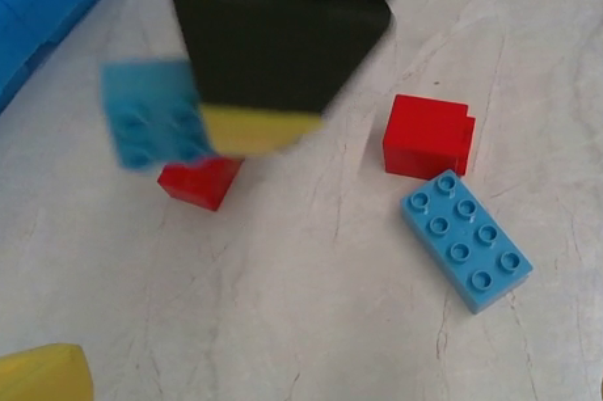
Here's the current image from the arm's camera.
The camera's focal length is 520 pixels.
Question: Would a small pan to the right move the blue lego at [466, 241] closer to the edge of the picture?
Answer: No

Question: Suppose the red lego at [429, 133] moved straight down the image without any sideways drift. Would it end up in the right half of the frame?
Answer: Yes

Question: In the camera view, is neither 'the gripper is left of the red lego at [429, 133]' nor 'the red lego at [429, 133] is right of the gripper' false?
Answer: Yes

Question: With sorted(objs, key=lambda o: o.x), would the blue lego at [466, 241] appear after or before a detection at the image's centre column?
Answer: After

